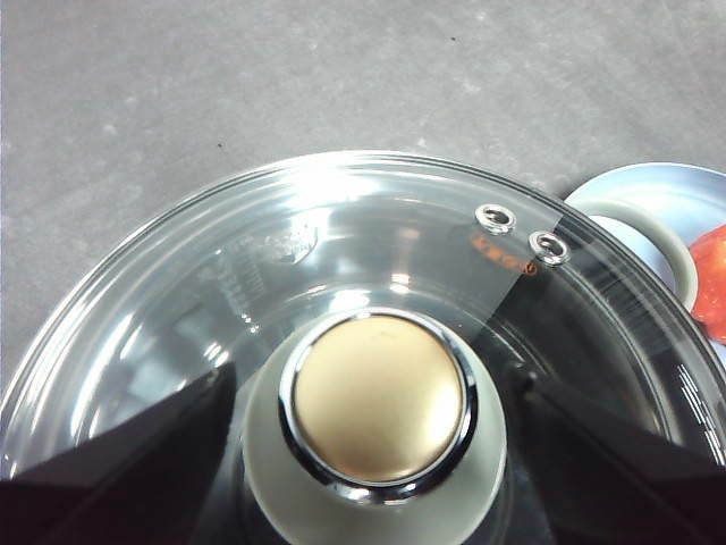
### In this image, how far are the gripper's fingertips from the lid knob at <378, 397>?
12 mm

